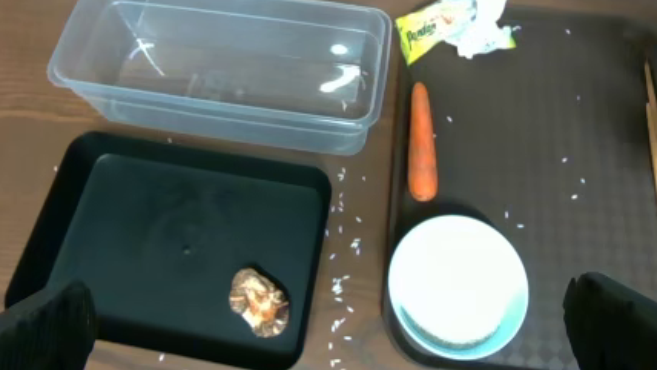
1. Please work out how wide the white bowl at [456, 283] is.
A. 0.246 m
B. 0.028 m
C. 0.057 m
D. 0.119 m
D. 0.119 m
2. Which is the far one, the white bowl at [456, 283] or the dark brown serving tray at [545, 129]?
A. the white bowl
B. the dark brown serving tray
B. the dark brown serving tray
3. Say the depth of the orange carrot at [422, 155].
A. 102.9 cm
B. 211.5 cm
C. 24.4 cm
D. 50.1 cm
D. 50.1 cm
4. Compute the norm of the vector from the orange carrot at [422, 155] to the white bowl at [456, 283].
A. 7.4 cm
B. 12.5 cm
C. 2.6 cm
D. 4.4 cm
B. 12.5 cm
